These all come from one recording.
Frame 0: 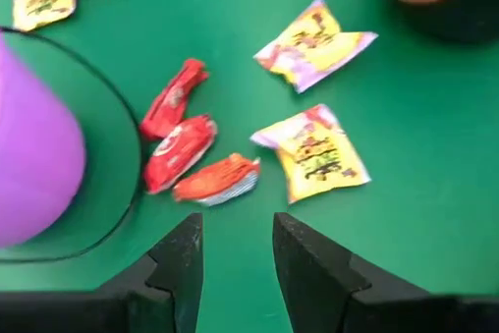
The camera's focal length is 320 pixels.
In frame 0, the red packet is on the left.
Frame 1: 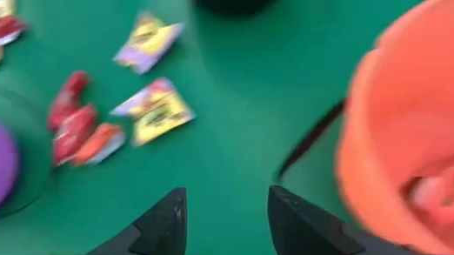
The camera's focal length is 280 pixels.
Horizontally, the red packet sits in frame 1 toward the left.
